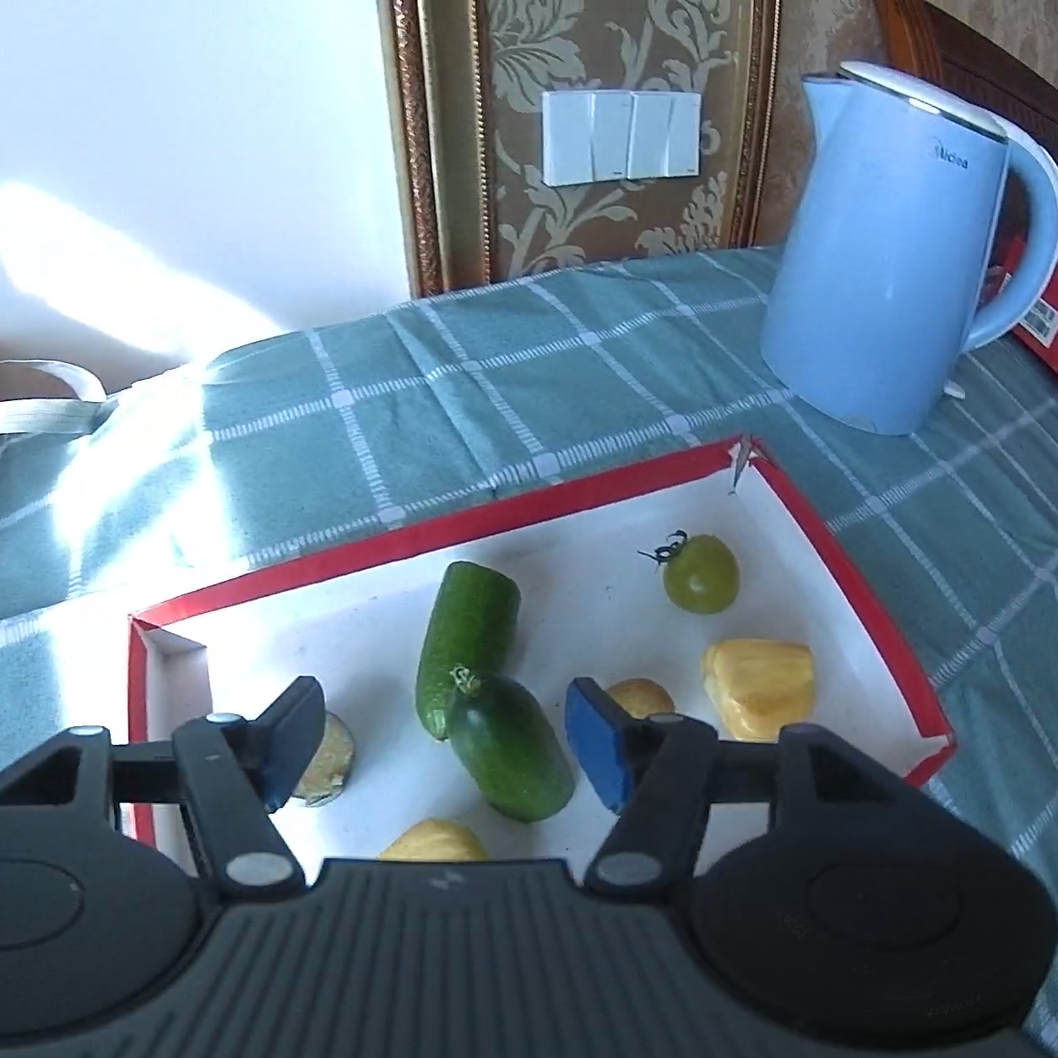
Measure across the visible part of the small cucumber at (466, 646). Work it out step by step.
Physical size ≈ 7.1 cm
Endpoints: (439, 739), (489, 569)
Apparent size = √((489 − 439)² + (739 − 569)²) = 177 px
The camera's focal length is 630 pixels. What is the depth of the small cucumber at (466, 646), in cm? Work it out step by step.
Distance = focal length × physical size ÷ apparent size = 630 × 7.1 ÷ 177 = 25.3 cm
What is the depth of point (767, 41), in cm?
41.7
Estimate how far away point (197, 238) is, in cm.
49.8
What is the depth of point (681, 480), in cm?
30.2
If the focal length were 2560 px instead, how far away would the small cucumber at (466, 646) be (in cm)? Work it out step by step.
Distance = focal length × physical size ÷ apparent size = 2560 × 7.1 ÷ 177 = 102.7 cm
